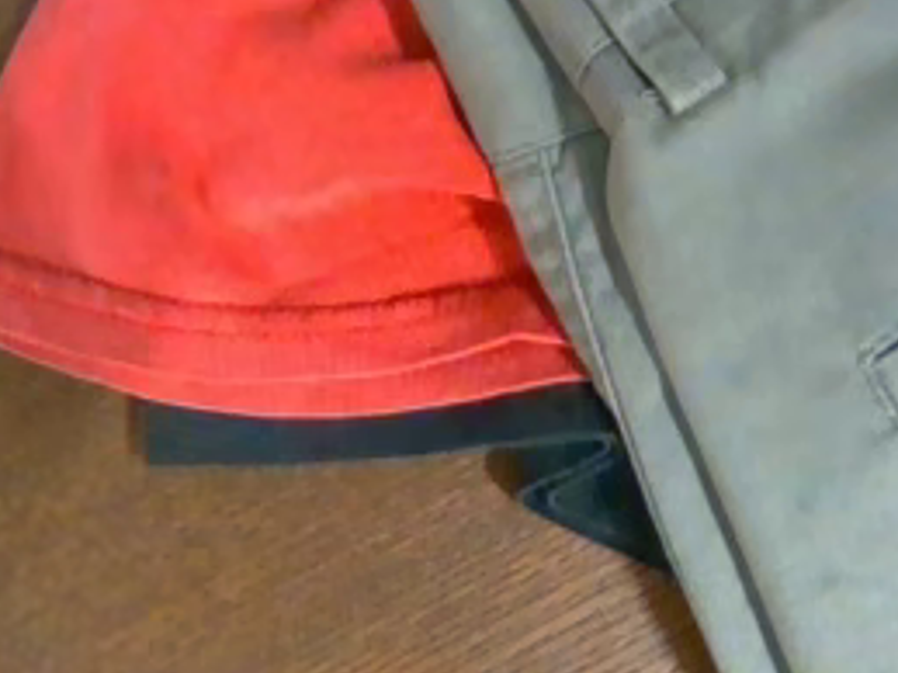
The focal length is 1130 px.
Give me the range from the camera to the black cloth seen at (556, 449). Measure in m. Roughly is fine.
Approximately 0.22 m

